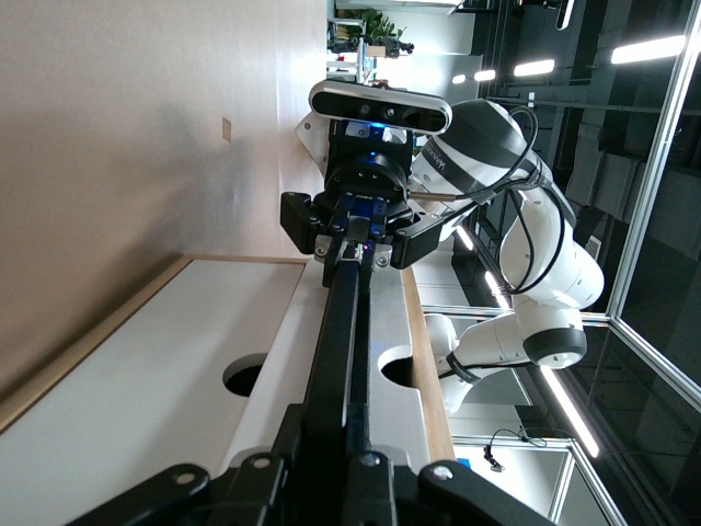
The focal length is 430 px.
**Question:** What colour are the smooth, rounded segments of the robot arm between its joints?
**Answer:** White

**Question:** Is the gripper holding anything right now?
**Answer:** No, it doesn't appear to be holding anything.

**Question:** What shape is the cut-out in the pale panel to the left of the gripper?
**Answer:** A rounded oval hole

**Question:** Which is closer to where the photo was taken from, the point at (194, 480) or the point at (152, 269)?
**Answer:** The point at (194, 480).

**Question:** farther from camera: the point at (147, 382) or the bar at (343, 341)?
**Answer:** The point at (147, 382).

